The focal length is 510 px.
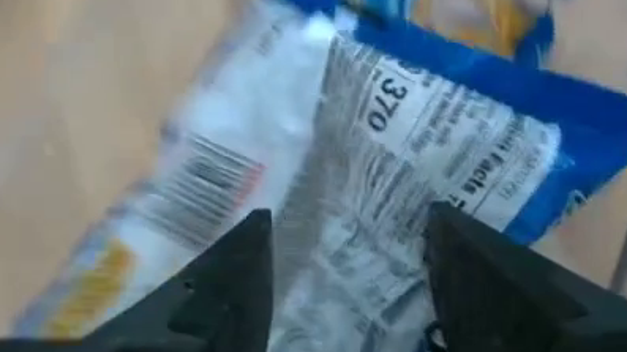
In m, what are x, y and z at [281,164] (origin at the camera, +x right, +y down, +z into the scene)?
(-0.008, -0.003, 0.135)

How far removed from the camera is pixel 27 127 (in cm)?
25.7

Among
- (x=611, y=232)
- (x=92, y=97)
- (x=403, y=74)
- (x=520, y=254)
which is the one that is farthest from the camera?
(x=92, y=97)

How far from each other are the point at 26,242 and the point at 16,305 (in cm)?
2.9

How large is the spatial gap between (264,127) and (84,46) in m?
0.179

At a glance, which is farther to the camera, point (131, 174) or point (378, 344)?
point (131, 174)

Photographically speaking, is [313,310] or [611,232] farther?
[611,232]

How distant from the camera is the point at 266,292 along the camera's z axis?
9.3 centimetres

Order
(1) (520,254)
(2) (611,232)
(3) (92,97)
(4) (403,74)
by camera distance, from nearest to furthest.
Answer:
(1) (520,254), (4) (403,74), (2) (611,232), (3) (92,97)

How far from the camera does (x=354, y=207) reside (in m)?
0.130

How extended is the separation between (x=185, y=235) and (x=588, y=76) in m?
0.198

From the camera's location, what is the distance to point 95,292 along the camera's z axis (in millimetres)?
142

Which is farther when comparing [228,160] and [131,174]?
[131,174]

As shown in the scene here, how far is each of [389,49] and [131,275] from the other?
9.3 cm

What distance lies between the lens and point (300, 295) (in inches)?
5.36

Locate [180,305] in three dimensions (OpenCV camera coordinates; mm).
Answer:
(-17, 16, 66)

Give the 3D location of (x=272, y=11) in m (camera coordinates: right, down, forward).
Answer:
(-0.012, -0.047, 0.143)

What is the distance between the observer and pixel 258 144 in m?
0.136

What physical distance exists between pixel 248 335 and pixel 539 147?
0.262 feet

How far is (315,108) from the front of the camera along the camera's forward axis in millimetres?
132

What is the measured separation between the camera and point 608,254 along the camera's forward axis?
0.712 ft

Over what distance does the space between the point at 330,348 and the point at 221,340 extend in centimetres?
7.7

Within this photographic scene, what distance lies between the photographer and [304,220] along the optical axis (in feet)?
0.441
